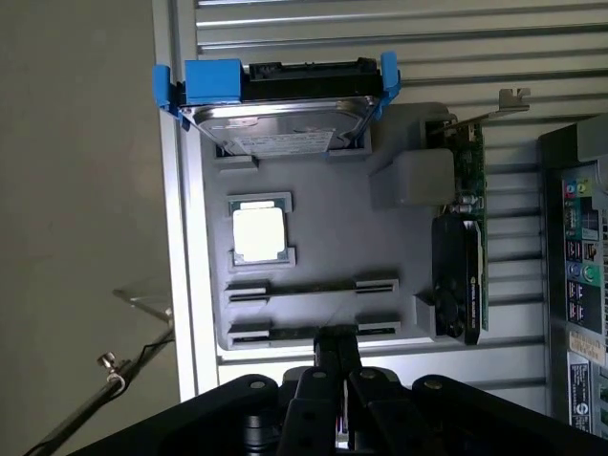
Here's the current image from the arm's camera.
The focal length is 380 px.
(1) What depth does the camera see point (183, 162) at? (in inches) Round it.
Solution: roughly 13 inches
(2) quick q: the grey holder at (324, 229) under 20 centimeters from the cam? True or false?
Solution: false
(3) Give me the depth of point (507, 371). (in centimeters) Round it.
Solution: roughly 34 centimeters
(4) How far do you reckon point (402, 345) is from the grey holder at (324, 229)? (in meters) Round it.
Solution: roughly 0.13 meters
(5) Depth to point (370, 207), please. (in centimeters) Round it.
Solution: roughly 33 centimeters
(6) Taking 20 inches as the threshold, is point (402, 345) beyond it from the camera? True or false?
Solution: false
